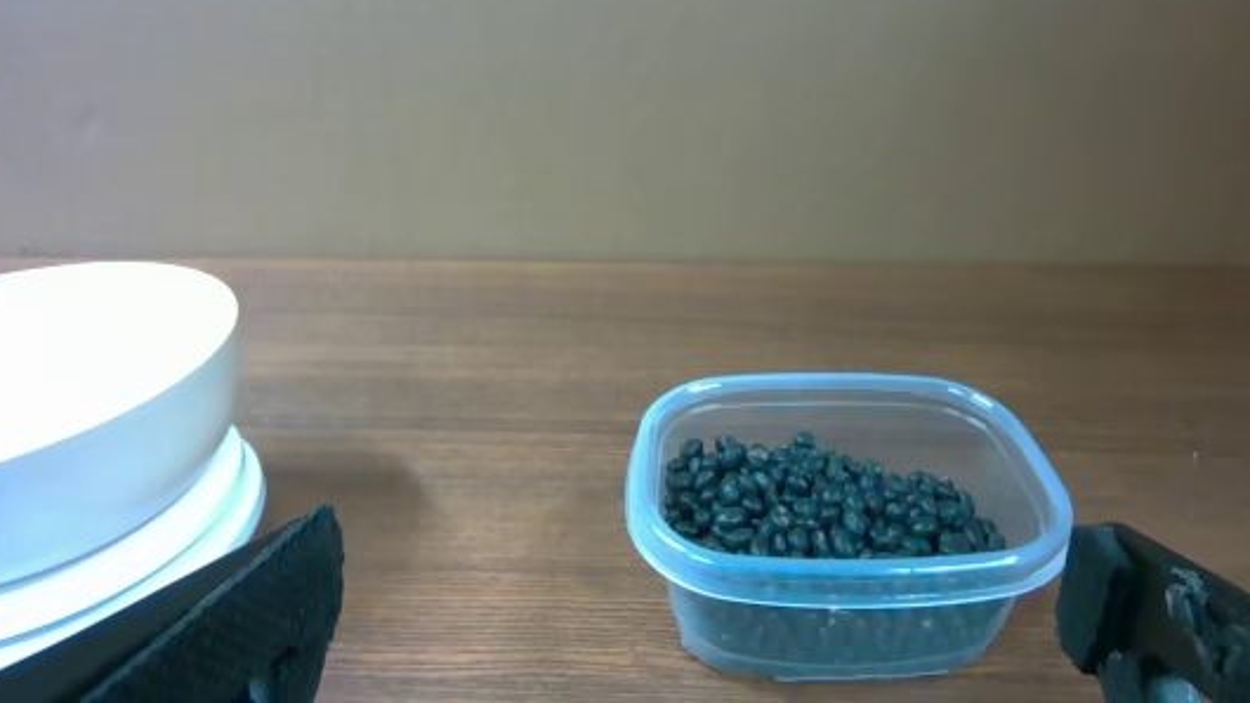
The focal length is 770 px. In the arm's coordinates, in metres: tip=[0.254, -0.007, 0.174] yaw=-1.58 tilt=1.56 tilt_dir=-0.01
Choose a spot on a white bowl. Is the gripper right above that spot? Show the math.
White bowl: at (100, 338)
Where the gripper would land: below the picture
Gap right in the picture: about -0.293 m
Gap up in the picture: about 0.243 m
Picture right, in the arm's axes = (cos(yaw), sin(yaw)) = (cos(-1.58), sin(-1.58)) = (-0.009, -1.000)
Picture up, in the arm's axes = (-sin(yaw), cos(yaw)) = (1.000, -0.009)
Move = gap right * picture right + gap up * picture up = -0.293 * (-0.009, -1.000) + 0.243 * (1.000, -0.009) = (0.246, 0.291) m
New position = tip + move = (0.254, -0.007) + (0.246, 0.291) = (0.500, 0.284) m
Length of the move = sqrt(0.246^2 + 0.291^2) = 0.381 m
Lined up (within 0.02 m)? 0.381 >= 0.02, so no
